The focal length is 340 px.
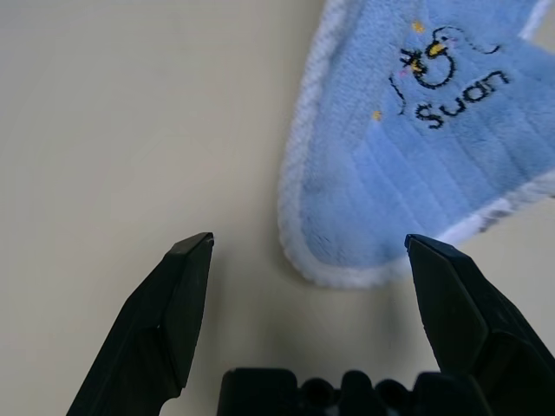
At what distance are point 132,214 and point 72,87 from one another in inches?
4.27

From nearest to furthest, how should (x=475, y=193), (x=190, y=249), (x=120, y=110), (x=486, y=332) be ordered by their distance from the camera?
(x=486, y=332) → (x=190, y=249) → (x=475, y=193) → (x=120, y=110)

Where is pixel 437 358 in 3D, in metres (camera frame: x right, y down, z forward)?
(0.044, 0.041, 0.093)

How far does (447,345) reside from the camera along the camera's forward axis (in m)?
0.088

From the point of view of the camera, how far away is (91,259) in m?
0.168

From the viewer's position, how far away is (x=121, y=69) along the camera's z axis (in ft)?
0.717

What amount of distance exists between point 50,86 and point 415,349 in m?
0.258

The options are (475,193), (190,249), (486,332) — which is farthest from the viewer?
(475,193)

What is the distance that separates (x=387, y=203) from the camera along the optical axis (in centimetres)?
15.5

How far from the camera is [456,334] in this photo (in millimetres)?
83

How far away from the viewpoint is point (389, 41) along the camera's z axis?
179 millimetres

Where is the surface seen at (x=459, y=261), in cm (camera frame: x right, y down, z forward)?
(4.9, 1.4, 9.2)

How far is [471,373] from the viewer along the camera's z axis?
0.077 metres

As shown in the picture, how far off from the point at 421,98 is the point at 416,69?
18mm

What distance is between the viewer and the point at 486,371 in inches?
2.94

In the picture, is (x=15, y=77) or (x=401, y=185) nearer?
(x=401, y=185)

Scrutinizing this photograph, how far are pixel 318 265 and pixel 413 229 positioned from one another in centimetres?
4.4

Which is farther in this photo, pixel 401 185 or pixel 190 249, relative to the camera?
pixel 401 185

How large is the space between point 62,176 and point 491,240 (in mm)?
218

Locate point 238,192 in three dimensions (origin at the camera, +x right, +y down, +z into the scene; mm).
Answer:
(-19, -9, 172)

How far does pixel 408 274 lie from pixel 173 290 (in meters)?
0.101

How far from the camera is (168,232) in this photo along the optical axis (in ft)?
0.551
